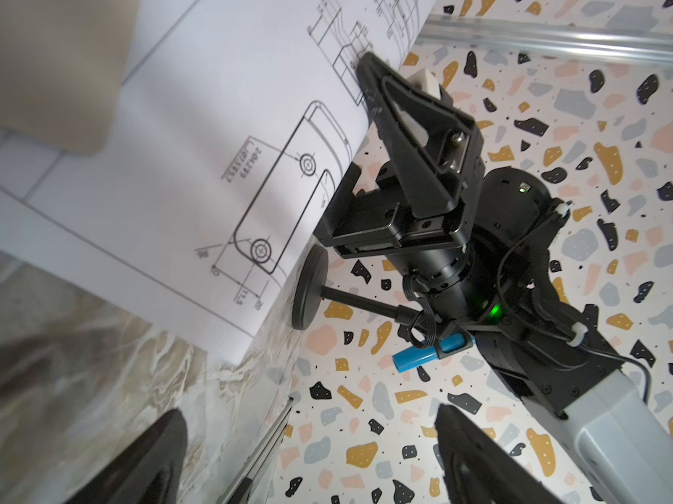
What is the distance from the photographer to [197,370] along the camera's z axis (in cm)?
15.4

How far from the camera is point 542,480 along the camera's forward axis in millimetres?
514

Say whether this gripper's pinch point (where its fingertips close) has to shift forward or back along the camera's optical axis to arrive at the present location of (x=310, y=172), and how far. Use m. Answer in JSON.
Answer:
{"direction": "forward", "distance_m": 0.028}

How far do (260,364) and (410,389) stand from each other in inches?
14.40

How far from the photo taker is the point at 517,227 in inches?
9.33

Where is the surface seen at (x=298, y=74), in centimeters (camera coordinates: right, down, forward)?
(-1.6, -6.7, 11.7)

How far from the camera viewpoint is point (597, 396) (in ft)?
0.68

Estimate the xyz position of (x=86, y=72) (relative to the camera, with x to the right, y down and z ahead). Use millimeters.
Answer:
(-60, -40, 64)

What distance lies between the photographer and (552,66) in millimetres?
587

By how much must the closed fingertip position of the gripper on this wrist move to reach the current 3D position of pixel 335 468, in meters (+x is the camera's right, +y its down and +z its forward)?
(0.004, 0.323, 0.423)

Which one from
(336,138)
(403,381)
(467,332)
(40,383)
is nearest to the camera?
(40,383)

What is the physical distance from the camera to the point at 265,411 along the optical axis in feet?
1.09

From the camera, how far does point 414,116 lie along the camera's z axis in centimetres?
16.3

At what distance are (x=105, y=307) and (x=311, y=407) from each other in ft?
1.69

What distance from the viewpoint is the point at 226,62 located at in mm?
95

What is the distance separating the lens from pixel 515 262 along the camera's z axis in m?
0.24

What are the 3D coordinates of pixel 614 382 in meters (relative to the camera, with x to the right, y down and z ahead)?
(0.189, 0.084, 0.209)

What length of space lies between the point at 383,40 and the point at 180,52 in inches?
4.48

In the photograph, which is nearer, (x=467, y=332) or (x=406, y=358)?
(x=467, y=332)

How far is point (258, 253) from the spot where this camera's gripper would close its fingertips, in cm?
5.9

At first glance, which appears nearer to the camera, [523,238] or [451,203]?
[451,203]

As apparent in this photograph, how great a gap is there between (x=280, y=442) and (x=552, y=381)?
46.2 centimetres

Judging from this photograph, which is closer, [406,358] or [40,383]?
[40,383]

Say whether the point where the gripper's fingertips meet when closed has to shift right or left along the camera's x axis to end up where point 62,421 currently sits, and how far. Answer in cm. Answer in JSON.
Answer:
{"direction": "left", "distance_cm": 7.7}

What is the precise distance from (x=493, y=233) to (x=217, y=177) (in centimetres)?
21.4

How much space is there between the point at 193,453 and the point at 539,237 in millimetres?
294

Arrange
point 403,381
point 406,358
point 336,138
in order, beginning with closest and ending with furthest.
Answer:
1. point 336,138
2. point 406,358
3. point 403,381
